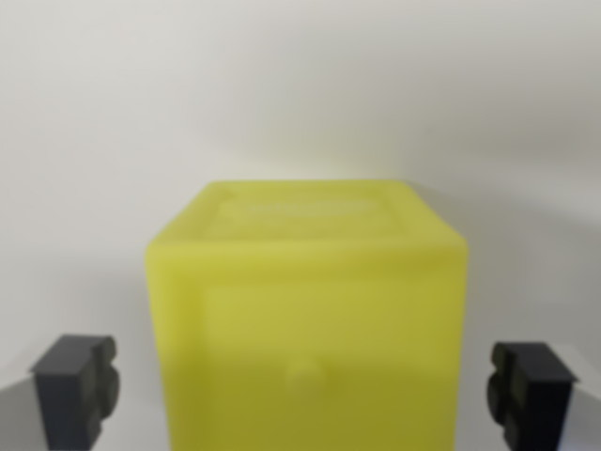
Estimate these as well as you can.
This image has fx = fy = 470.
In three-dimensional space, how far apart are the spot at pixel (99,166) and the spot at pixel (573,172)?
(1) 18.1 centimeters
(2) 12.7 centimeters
2
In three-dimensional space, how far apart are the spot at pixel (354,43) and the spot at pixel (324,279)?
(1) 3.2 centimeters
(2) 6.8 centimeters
2
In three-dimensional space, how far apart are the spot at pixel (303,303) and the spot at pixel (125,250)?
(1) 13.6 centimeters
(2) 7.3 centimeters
2
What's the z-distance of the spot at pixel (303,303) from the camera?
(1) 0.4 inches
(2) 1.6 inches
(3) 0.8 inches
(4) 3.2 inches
4
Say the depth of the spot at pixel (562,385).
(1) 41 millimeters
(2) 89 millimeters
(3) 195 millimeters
2
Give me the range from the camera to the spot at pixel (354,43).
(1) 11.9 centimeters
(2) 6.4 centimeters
1
